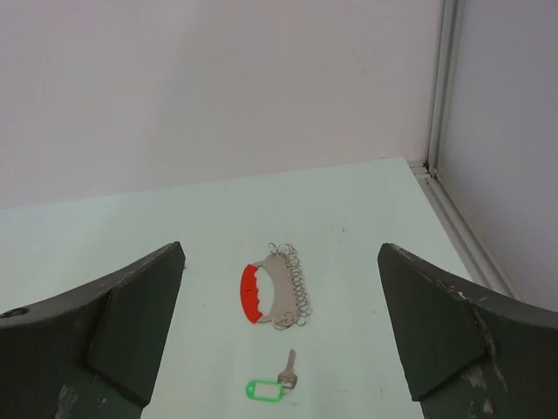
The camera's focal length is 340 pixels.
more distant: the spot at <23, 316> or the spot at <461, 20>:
the spot at <461, 20>
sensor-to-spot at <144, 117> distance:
29 in
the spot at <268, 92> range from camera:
28 in
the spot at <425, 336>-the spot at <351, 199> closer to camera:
the spot at <425, 336>
